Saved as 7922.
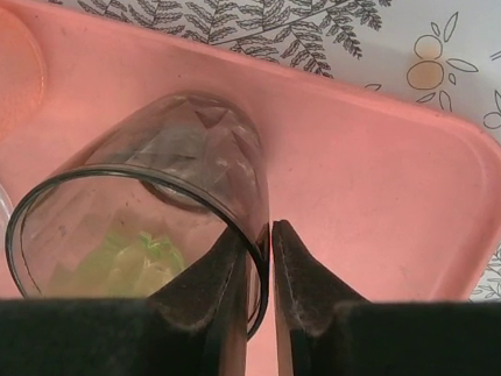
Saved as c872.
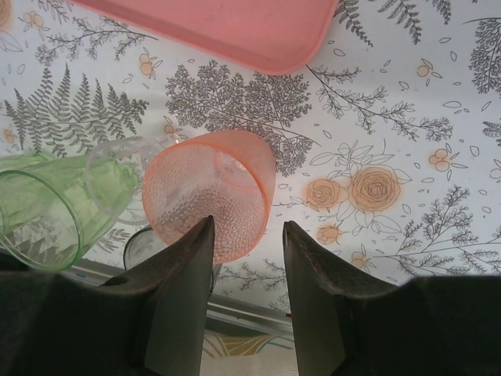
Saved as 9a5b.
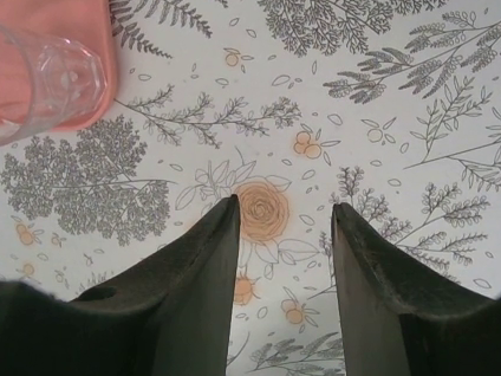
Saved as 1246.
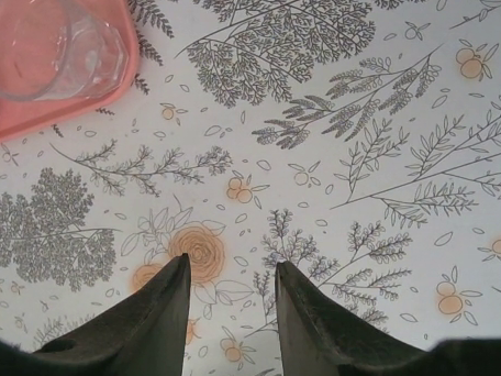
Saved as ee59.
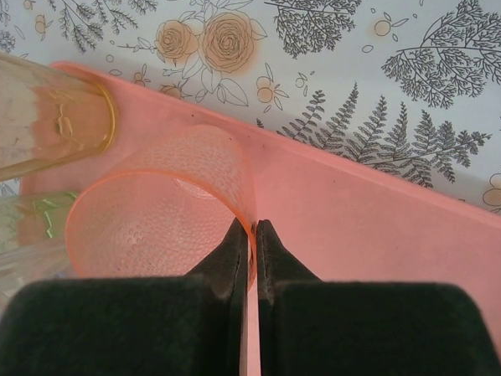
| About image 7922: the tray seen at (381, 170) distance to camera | 18.0 cm |
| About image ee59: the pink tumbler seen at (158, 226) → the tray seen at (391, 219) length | 14.4 cm |
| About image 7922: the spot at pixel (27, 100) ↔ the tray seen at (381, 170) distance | 14.8 cm |
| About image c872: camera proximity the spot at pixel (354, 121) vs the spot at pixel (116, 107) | the spot at pixel (354, 121) |
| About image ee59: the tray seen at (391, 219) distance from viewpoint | 20.9 cm |
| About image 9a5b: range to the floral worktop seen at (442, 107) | 24.1 cm |
